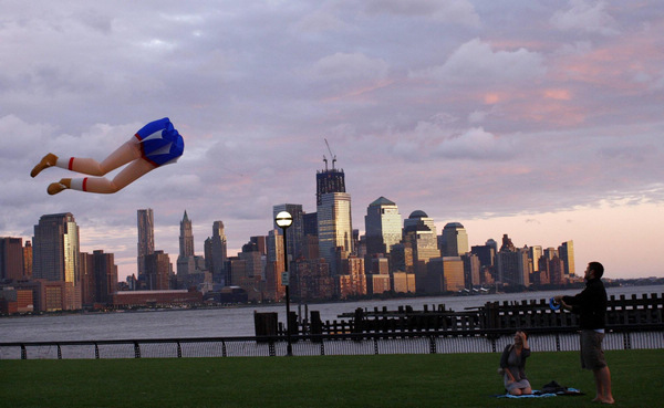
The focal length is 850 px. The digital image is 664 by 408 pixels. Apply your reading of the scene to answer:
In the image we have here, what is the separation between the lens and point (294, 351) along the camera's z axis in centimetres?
5222

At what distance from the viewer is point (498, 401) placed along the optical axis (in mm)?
14492

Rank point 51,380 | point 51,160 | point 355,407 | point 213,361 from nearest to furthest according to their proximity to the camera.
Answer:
point 51,160 → point 355,407 → point 51,380 → point 213,361

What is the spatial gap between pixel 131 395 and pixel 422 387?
5.97 m

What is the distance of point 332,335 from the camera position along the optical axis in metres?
30.3

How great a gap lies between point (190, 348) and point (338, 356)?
38443 millimetres

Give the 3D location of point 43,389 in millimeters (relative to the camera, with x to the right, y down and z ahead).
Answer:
(-6613, 4265, 19484)

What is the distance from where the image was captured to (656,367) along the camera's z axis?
739 inches

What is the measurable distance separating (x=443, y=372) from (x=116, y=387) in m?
7.58

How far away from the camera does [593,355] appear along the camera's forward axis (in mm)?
13836

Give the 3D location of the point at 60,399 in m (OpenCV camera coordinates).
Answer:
(-5.45, 3.93, 17.03)

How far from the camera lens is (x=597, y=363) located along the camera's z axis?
13.8m

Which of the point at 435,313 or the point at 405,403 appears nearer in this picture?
the point at 405,403

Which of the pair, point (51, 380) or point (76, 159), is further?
point (51, 380)

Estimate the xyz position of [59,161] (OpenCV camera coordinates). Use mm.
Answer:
(-3689, -569, 11484)

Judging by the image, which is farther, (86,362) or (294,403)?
(86,362)

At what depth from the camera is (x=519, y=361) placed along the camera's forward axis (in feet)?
50.5

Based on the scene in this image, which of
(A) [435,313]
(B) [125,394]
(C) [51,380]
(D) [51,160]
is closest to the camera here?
(D) [51,160]

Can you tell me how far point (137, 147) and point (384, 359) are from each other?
14.5 m

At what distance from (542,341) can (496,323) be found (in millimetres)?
3080

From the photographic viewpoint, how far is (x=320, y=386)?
1794 centimetres

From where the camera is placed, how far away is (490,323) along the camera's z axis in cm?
5262

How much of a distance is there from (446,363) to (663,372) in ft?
20.1
